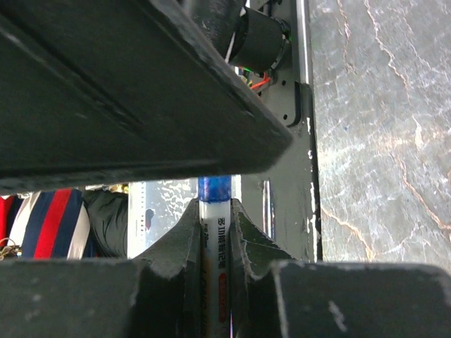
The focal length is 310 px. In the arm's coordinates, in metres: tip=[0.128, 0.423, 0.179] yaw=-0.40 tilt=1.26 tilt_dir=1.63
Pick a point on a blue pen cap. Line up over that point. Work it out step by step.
Blue pen cap: pixel (214, 186)
Spot straight below the gripper: (387, 205)
Error right in the picture ≈ 0.034 m, after correcting for the viewing angle (in raw pixels, the point is left of the landing spot)
Error up in the picture ≈ 0.006 m
Picture right, in the arm's axes = (cos(yaw), sin(yaw)) = (cos(-0.40), sin(-0.40)) = (0.921, -0.389)
Picture up, in the arm's axes = (-sin(yaw), cos(yaw)) = (0.389, 0.921)
Move = error right × picture right + error up × picture up = 0.034 × (0.921, -0.389) + 0.006 × (0.389, 0.921) = (0.034, -0.008) m
New position = tip + move = (0.128, 0.423) + (0.034, -0.008) = (0.162, 0.415) m
Distance to move = √(0.034² + (-0.008)²) = 0.035 m
Lined up before the move (within 0.02 m)? 0.035 ≥ 0.02, so no
